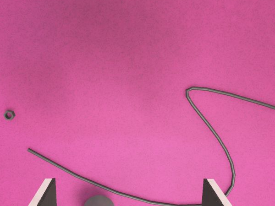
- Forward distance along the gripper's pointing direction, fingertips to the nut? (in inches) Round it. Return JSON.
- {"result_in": 4}
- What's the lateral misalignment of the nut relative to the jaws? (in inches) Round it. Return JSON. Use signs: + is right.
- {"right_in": -5}
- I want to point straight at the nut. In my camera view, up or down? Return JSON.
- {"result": "up"}
